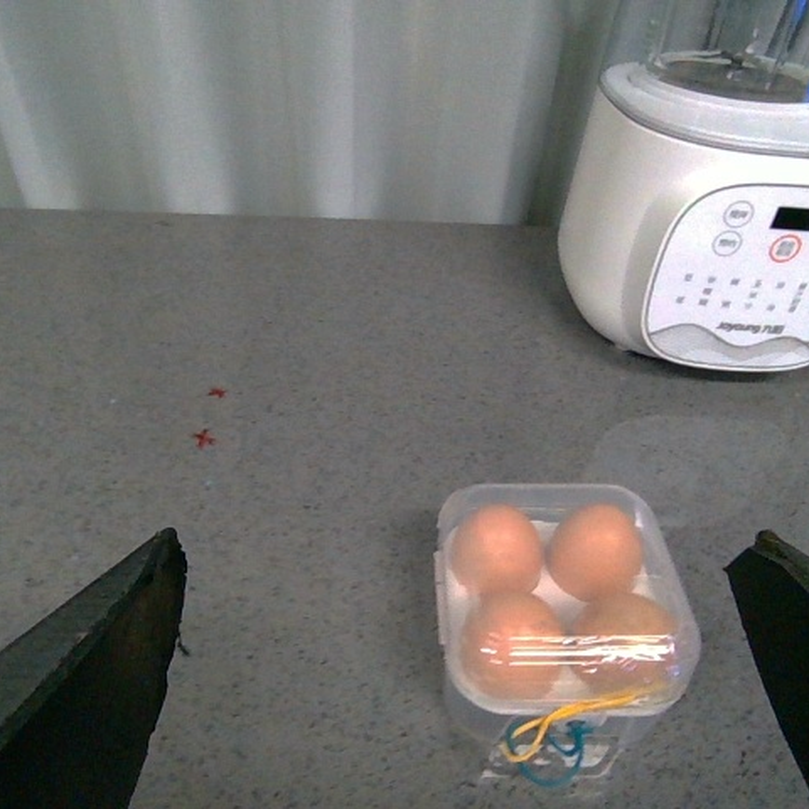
Would the gripper's fingertips need to travel more than 5 inches in a straight line to reach the box at (x=654, y=664)? (yes/no)
Yes

Does the egg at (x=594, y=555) lie to the right of the claw here? (yes/no)
Yes

